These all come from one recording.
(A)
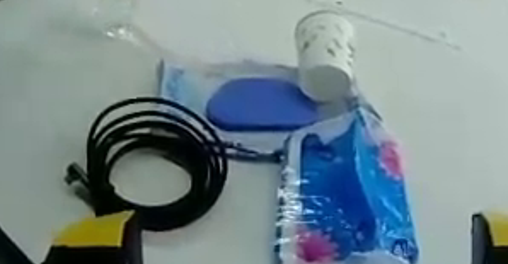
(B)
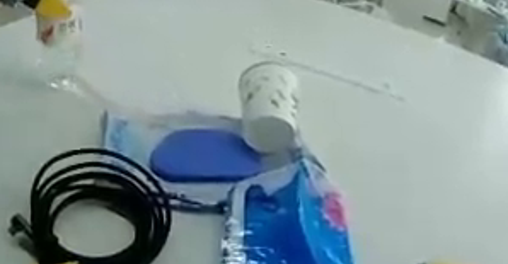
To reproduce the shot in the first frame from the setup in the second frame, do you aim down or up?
down
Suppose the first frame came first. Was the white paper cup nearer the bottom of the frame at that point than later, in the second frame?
no
